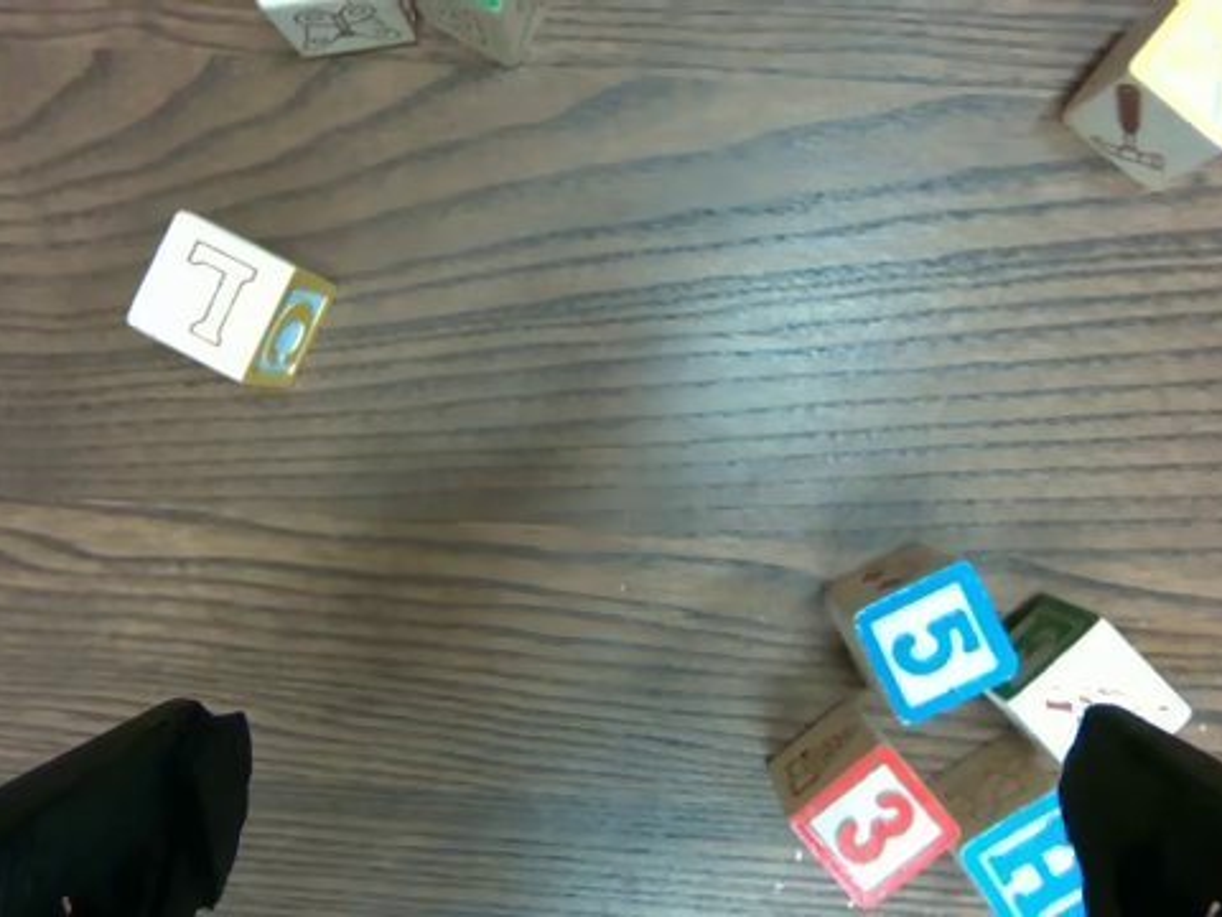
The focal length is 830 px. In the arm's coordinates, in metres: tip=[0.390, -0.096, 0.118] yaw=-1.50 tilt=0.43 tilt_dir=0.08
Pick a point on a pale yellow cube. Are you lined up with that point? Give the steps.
Pale yellow cube: pixel (1195, 75)
Going straight down, the gripper lands at: (621, 578)
Error right in the image ≈ 0.128 m
Error up in the image ≈ 0.119 m
Image right, in the arm's axes = (cos(yaw), sin(yaw)) = (cos(-1.50), sin(-1.50)) = (0.071, -0.997)
Image up, in the arm's axes = (-sin(yaw), cos(yaw)) = (0.997, 0.071)
Move = error right × image right + error up × image up = 0.128 × (0.071, -0.997) + 0.119 × (0.997, 0.071) = (0.128, -0.119) m
Goal = tip + move = (0.390, -0.096) + (0.128, -0.119) = (0.518, -0.215) m
Distance to move = √(0.128² + (-0.119)²) = 0.175 m
Lined up (within 0.02 m)? 0.175 ≥ 0.02, so no
